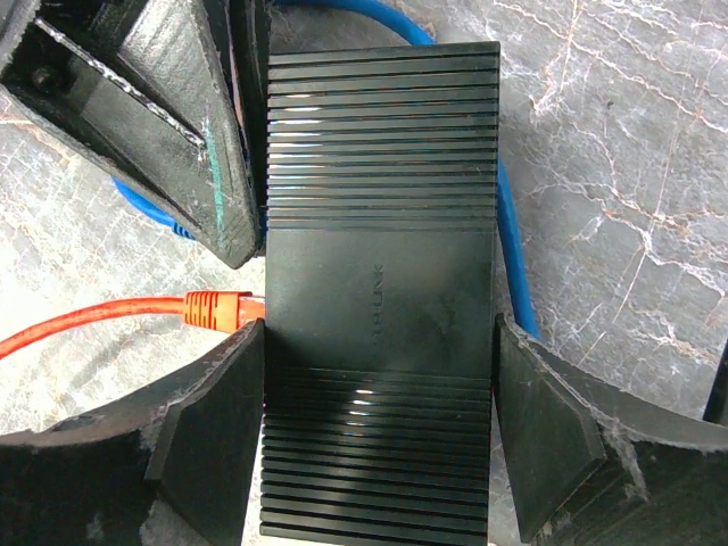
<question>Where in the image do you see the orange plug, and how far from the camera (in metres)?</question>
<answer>(216, 308), 0.159m</answer>
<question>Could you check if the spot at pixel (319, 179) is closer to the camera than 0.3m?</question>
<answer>yes</answer>
